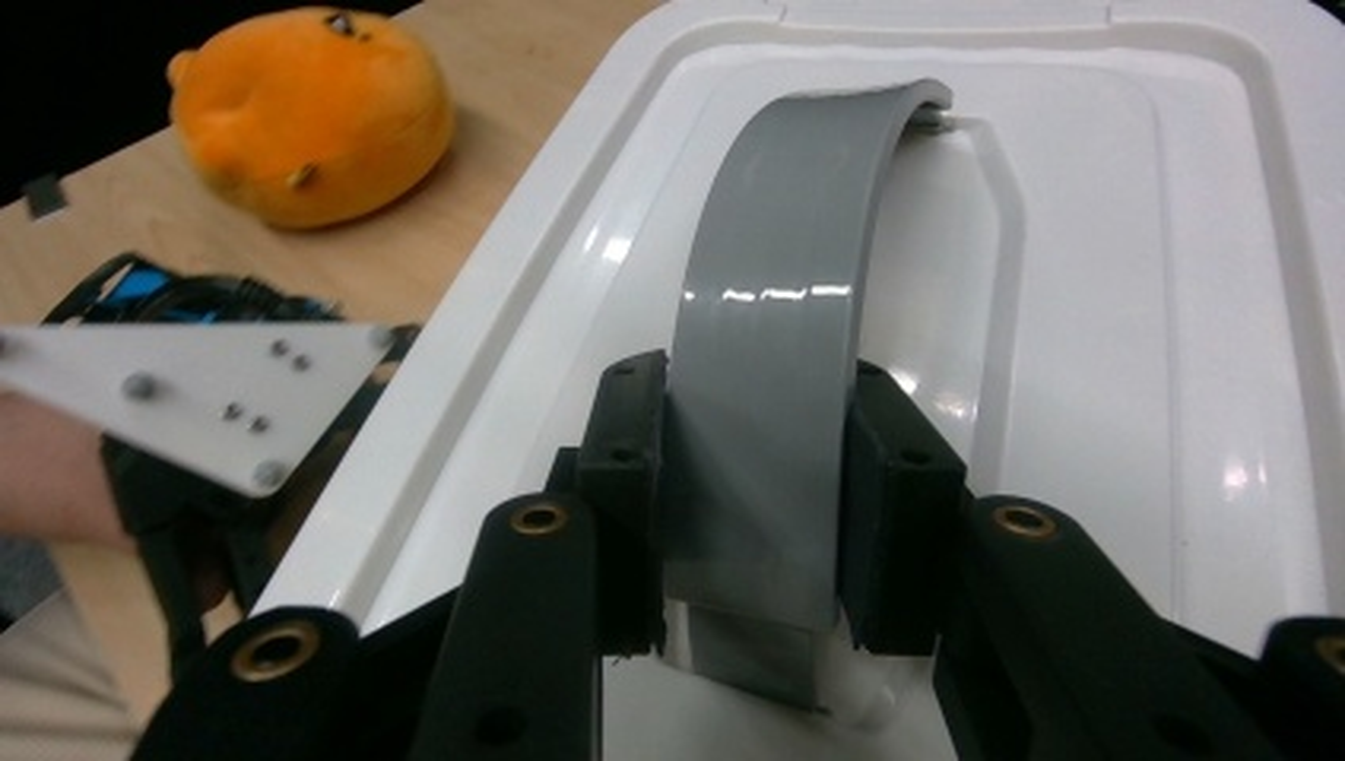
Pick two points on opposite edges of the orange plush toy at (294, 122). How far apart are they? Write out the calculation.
Real size ≈ 13.9 cm
Endpoints: (199, 170), (429, 55)
Apparent size = √((429 − 199)² + (170 − 55)²) = 257 px
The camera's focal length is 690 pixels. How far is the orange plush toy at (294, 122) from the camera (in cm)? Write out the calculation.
Distance from the camera = focal length × real size / apparent size = 690 × 13.9 / 257 = 37.3 cm
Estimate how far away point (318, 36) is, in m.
0.36
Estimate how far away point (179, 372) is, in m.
0.18
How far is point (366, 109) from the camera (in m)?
0.36
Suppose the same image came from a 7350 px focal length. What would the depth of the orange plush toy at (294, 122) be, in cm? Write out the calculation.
Distance from the camera = focal length × real size / apparent size = 7350 × 13.9 / 257 = 397.5 cm
